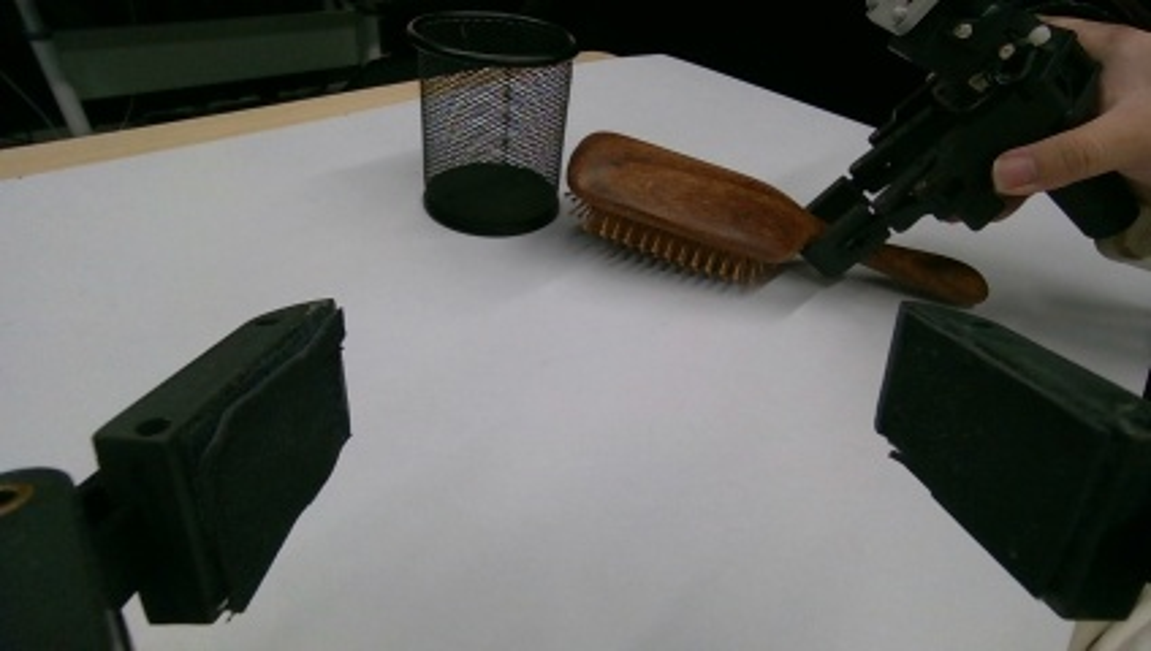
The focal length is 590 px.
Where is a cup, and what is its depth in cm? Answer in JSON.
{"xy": [492, 58], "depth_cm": 27.4}
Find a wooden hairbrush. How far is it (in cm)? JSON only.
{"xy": [669, 204], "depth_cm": 30.4}
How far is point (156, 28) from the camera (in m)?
1.365
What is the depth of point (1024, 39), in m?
0.250
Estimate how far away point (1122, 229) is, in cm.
28.3
